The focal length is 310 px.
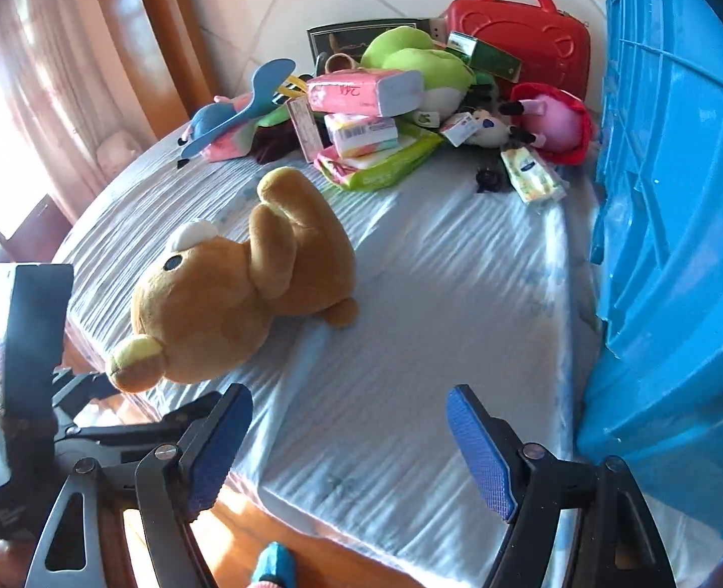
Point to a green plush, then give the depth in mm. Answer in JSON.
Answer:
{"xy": [416, 61], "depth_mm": 317}

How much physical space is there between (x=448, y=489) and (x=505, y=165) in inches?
12.75

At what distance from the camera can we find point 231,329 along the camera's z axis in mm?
171

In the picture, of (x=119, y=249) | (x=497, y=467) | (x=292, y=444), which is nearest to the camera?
(x=497, y=467)

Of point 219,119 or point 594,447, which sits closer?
point 594,447

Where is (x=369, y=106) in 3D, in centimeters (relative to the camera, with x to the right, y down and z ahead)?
(1.0, -20.0, 28.9)

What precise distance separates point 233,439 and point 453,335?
0.173 meters

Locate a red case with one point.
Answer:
(522, 35)

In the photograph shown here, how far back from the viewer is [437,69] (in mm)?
311

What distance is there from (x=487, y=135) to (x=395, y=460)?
343 millimetres

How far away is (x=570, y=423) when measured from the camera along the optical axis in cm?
15.2

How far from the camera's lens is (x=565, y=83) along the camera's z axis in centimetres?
38.5

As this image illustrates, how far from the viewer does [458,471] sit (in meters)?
0.163

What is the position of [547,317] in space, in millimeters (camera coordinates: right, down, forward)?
(149, 18, 216)

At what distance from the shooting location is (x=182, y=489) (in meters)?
0.058

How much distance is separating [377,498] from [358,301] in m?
0.151

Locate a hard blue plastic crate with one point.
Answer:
[683,212]

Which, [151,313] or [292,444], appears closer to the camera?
[151,313]

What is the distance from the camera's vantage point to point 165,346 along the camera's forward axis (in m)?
0.153

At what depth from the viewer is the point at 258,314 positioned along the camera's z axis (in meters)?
0.185
